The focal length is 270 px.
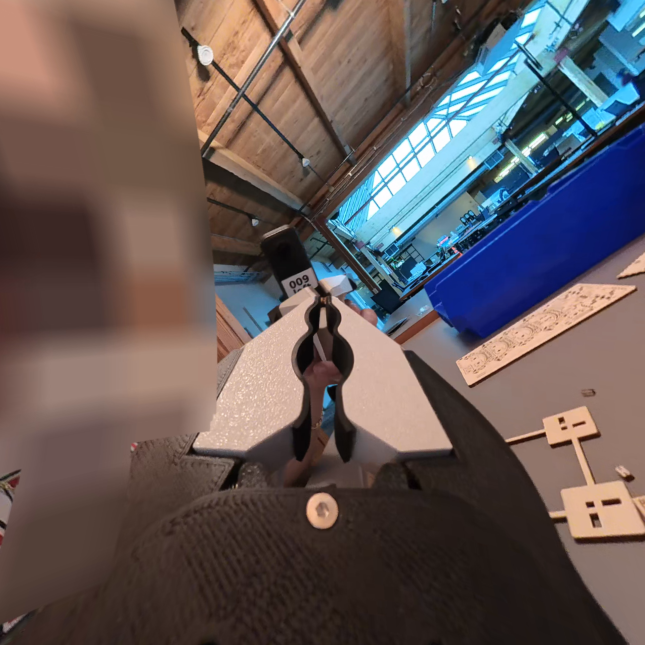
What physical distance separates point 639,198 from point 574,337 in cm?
23.1

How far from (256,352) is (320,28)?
4080 millimetres

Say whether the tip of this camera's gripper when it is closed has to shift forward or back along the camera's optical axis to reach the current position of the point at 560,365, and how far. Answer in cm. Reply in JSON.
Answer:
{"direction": "forward", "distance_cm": 7.1}

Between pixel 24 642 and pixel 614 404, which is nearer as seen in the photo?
pixel 24 642

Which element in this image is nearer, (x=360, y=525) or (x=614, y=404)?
(x=360, y=525)

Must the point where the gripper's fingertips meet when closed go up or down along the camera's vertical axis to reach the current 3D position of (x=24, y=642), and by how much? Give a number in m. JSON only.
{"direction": "down", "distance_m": 0.061}

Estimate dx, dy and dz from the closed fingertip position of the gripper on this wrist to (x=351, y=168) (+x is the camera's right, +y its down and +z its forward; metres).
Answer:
(0.532, -2.803, 4.797)

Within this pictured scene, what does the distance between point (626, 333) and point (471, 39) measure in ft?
19.54

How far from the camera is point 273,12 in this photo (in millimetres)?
2148

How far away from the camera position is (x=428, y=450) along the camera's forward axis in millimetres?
64

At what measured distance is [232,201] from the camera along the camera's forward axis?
159.39 inches

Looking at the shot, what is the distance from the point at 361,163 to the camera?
4.88m

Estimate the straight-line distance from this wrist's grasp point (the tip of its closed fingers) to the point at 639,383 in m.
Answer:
0.20

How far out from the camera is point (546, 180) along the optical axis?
9.072ft

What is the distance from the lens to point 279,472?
20.54 inches

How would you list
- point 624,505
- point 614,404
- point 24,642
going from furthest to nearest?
point 614,404 > point 624,505 > point 24,642

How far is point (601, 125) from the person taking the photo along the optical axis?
3.74 meters

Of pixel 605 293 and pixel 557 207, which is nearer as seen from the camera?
pixel 605 293

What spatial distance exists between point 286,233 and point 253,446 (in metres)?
0.27

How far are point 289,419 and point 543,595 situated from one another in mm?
54

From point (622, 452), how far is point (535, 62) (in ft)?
17.41

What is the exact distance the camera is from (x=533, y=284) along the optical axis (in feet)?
1.18

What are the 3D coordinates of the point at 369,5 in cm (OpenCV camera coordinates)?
(50.4, -343.9, 293.3)

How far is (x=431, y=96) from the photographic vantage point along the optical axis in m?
4.38

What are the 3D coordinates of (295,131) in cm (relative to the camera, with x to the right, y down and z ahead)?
(-37.4, -263.6, 374.1)

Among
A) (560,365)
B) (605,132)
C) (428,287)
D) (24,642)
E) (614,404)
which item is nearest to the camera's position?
(24,642)

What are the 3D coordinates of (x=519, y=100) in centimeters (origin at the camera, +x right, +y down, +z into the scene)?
(356.2, -400.4, 488.3)
